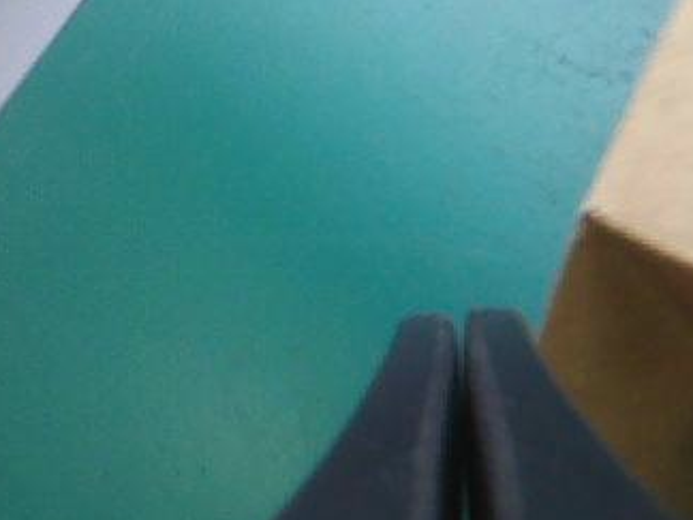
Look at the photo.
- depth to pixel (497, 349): 10.6cm
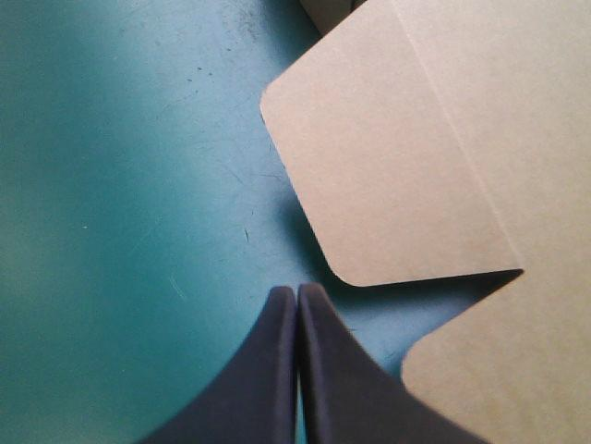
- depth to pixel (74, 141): 33.6cm
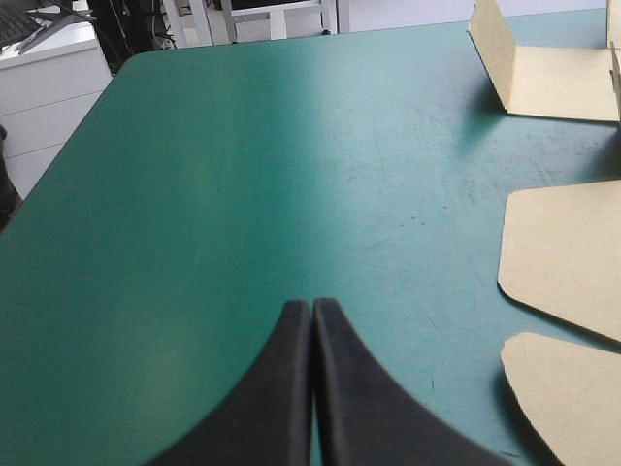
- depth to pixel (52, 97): 143.7cm
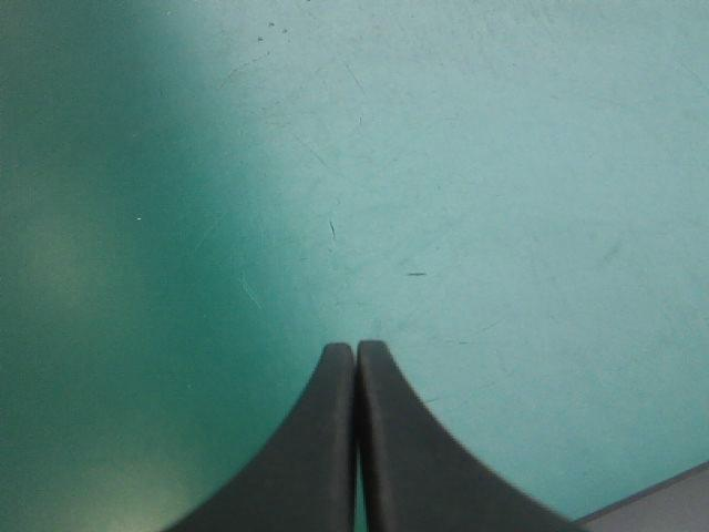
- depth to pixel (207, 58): 34.4cm
